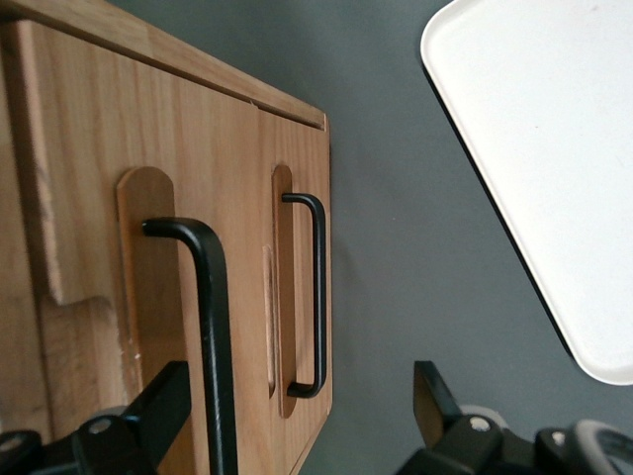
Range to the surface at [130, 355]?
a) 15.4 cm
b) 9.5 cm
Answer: a) 15.4 cm
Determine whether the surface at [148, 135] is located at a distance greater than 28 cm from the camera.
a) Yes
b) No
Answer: b) No
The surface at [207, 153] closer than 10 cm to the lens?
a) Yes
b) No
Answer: b) No
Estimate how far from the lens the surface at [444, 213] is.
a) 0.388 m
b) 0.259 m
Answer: a) 0.388 m
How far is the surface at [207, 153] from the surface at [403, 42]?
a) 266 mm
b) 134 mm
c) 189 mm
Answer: a) 266 mm
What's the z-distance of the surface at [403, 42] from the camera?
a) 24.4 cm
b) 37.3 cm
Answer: b) 37.3 cm
